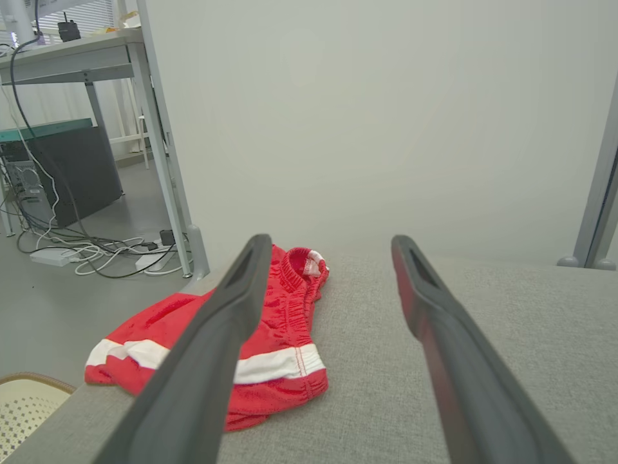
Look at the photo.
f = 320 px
Q: From the camera's point of view, is the dark computer tower at (x=70, y=173) more than 70cm away?
A: Yes
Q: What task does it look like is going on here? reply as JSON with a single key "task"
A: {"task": "handling a garment on a grey surface, possibly to fold it or put it in a basket"}
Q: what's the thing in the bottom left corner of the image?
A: It's part of a cream-coloured perforated container, like a plastic basket.
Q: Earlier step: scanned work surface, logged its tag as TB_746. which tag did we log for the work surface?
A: The work surface tag was logged as TB_746.
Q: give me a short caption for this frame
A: Gripper over crumpled clothing
